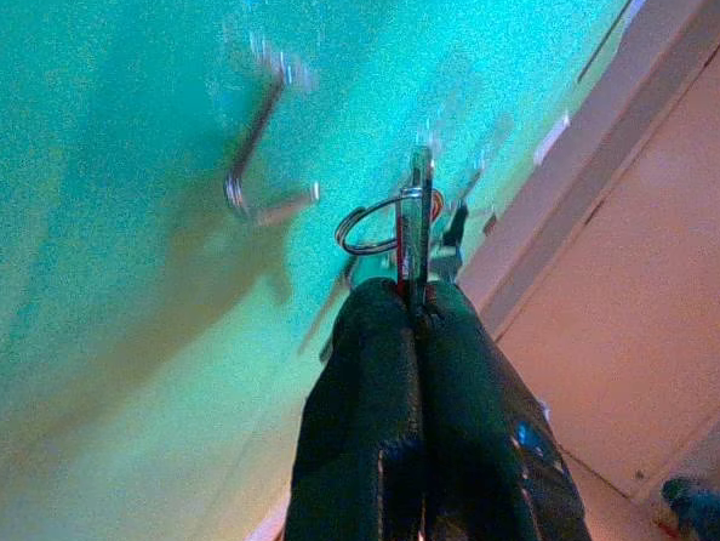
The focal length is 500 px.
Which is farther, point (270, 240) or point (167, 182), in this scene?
point (270, 240)

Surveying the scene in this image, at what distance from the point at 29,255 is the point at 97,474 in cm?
7.7

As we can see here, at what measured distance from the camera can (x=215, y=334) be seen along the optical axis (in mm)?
121

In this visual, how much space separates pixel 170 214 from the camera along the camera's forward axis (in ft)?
0.27

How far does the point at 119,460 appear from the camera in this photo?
0.12 meters

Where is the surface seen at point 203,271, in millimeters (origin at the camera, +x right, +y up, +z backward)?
(-31, 0, -99)

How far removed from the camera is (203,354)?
12.3 centimetres

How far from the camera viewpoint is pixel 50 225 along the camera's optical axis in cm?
6.5

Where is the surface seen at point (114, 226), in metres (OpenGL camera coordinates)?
(-0.037, 0.007, -0.074)

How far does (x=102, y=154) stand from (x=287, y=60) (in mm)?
33

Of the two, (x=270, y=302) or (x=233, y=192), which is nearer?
(x=233, y=192)

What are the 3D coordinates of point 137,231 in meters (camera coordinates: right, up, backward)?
(-0.035, 0.006, -0.078)

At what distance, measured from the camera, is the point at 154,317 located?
96mm

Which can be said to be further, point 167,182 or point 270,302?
point 270,302

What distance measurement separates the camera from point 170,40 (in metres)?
0.06

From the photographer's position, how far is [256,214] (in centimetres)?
10.0

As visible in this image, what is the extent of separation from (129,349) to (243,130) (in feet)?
0.16

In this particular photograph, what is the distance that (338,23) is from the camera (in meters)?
0.09

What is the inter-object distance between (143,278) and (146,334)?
0.02 m

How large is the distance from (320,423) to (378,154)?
0.267 feet

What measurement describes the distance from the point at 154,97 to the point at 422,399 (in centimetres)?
5.5
